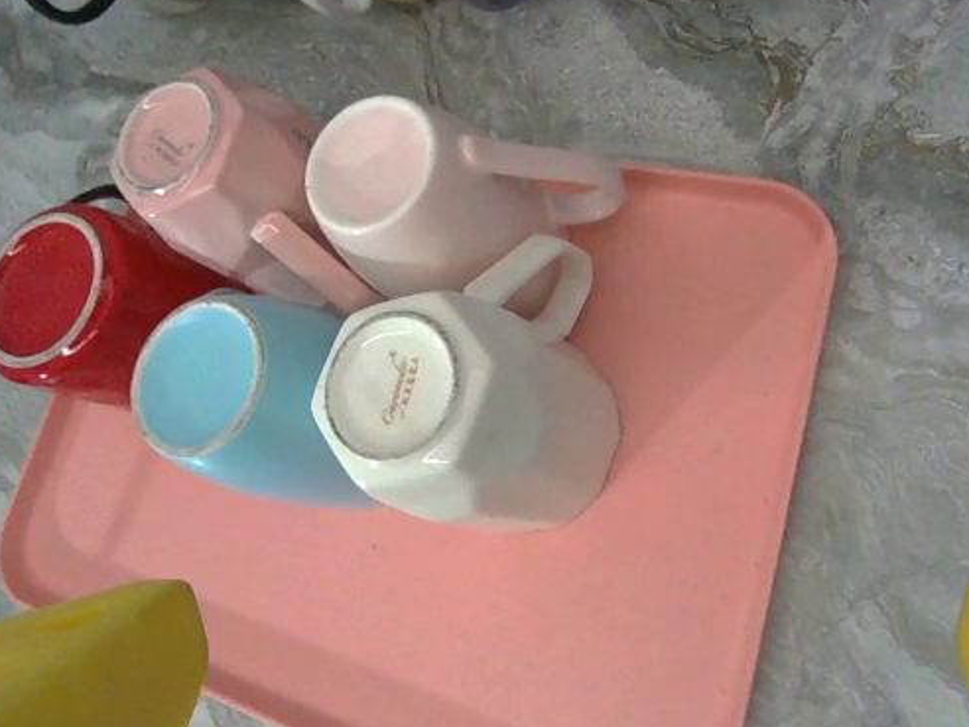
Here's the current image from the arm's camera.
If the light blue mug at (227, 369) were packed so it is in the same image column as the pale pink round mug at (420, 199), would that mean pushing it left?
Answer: no
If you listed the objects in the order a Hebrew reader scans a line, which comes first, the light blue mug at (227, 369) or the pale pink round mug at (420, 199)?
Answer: the pale pink round mug
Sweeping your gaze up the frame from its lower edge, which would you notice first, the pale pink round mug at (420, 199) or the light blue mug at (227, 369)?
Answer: the light blue mug
